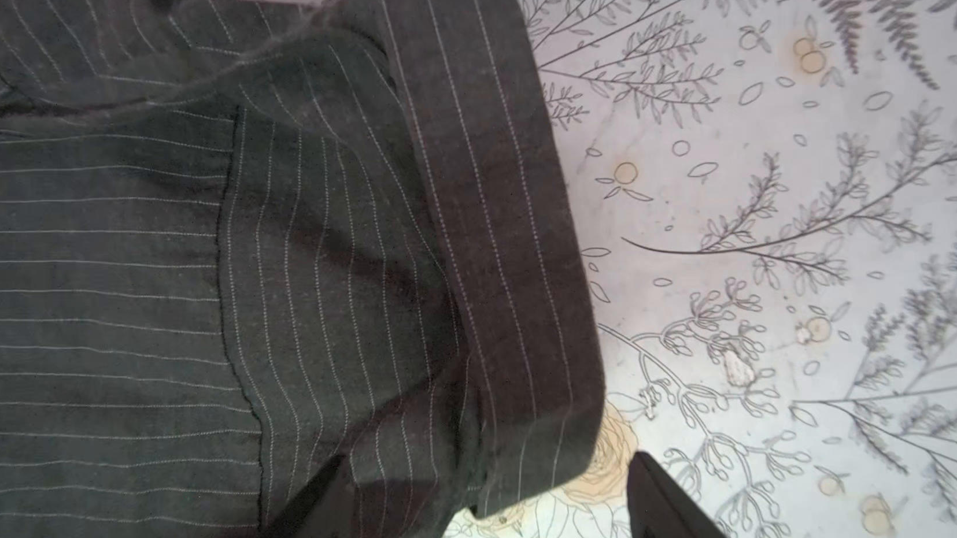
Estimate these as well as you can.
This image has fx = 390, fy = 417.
left or right from the fingertips to the cloth at (x=263, y=275): left
up/down move to align with the cloth at (x=263, y=275) (tool frame): 1.3 centimeters up
